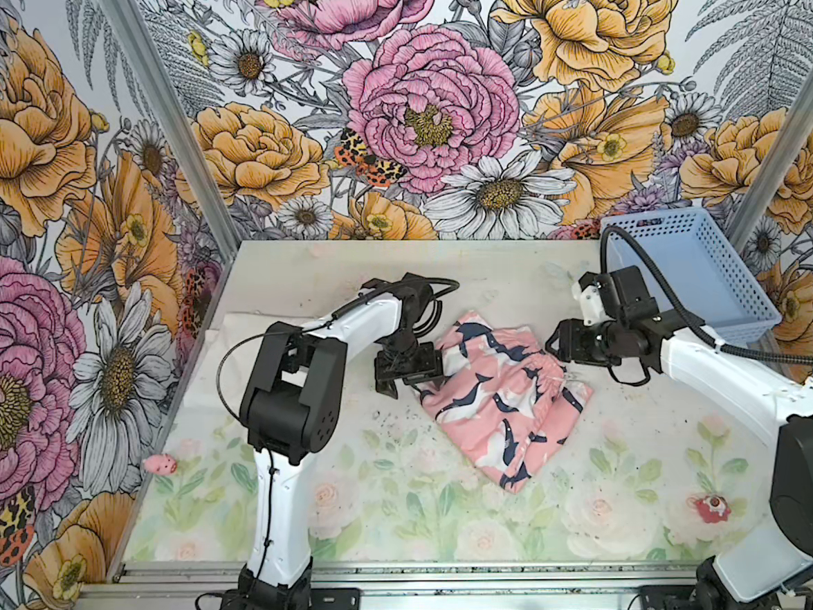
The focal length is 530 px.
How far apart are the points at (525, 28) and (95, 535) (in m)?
1.073
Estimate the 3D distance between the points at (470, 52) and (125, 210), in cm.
65.2
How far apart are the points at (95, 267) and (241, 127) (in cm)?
38.8
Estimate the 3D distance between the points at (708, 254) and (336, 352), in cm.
95.0
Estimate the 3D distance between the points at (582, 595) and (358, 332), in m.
0.528
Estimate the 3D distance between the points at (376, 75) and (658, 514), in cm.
90.0
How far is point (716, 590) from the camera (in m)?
0.665
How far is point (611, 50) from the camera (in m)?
0.932
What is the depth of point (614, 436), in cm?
93.7
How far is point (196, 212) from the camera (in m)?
1.128
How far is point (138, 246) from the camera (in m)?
0.921
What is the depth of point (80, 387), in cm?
77.9
